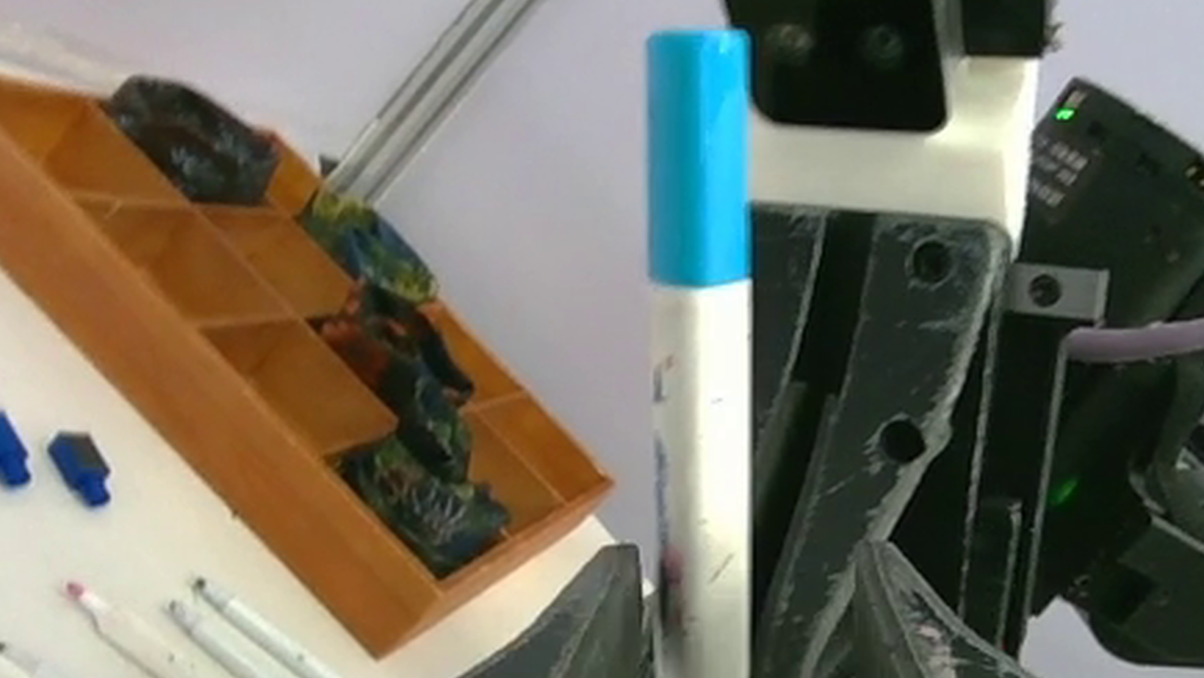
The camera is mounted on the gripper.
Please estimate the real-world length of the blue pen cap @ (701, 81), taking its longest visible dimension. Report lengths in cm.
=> I'd say 2.9 cm.
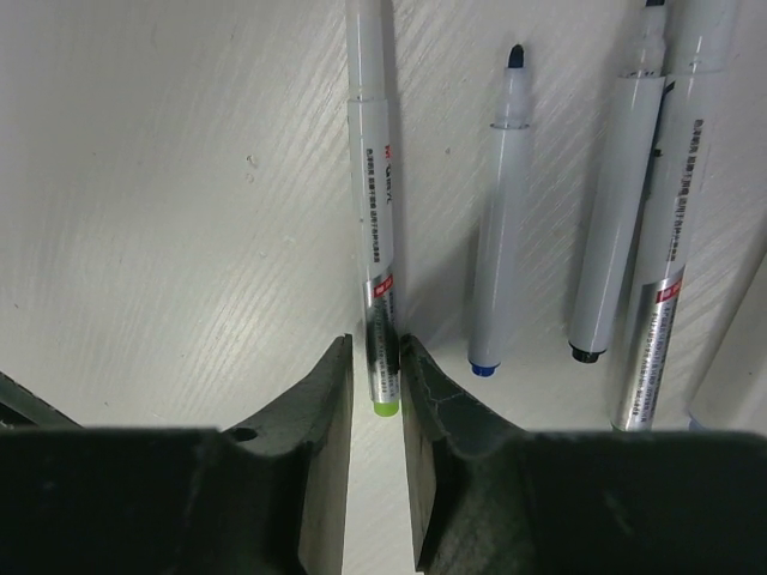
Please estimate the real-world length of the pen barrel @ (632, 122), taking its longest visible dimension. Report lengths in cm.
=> I'd say 6.5 cm.
